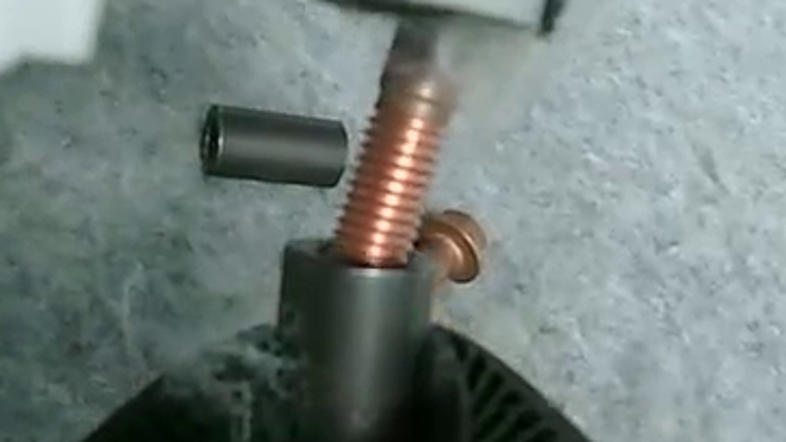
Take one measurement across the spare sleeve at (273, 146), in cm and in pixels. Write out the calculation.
Actual span ≈ 1.7 cm
Endpoints: (269, 183), (278, 112)
Span in pixels = √((278 - 269)² + (183 - 112)²) = 72 px
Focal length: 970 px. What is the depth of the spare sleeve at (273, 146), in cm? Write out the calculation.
Distance = focal length × actual span / span in pixels = 970 × 1.7 / 72 = 22.9 cm
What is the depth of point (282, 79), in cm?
26.1
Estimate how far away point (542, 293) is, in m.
0.25
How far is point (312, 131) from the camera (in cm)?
23.6
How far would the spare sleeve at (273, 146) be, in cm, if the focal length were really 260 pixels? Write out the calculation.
Distance = focal length × actual span / span in pixels = 260 × 1.7 / 72 = 6.1 cm
